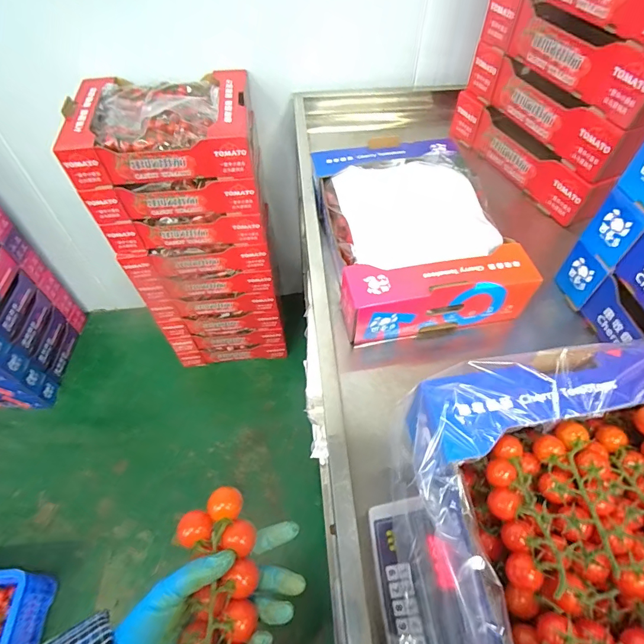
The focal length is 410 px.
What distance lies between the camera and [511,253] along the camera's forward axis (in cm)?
66.1

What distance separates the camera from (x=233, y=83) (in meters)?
0.990

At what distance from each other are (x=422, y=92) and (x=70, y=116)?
0.898 m

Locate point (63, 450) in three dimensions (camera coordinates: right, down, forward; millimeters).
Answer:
(-900, 446, 1418)

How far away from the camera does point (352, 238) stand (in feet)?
2.216

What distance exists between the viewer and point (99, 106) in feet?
3.058

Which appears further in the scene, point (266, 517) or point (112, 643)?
point (266, 517)

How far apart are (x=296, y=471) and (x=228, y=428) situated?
0.309m

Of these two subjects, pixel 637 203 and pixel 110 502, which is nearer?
pixel 637 203

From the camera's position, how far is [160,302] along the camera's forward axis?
1.287m

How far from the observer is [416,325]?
674 mm

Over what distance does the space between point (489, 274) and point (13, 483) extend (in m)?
1.590

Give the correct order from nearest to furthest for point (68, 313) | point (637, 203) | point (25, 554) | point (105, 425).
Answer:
point (637, 203), point (25, 554), point (105, 425), point (68, 313)

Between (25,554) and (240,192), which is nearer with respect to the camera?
(240,192)

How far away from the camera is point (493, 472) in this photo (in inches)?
14.32

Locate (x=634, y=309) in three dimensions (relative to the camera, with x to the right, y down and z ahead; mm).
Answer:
(469, -19, 612)

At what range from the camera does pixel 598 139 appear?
0.721m

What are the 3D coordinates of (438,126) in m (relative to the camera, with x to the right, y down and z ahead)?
(0.340, -0.568, 1.185)

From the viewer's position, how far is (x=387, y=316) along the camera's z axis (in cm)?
62.7

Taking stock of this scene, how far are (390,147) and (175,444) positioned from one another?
4.086 ft

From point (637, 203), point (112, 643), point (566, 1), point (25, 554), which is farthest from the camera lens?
point (25, 554)

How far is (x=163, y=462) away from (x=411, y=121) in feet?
4.534

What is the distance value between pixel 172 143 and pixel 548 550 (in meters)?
0.948
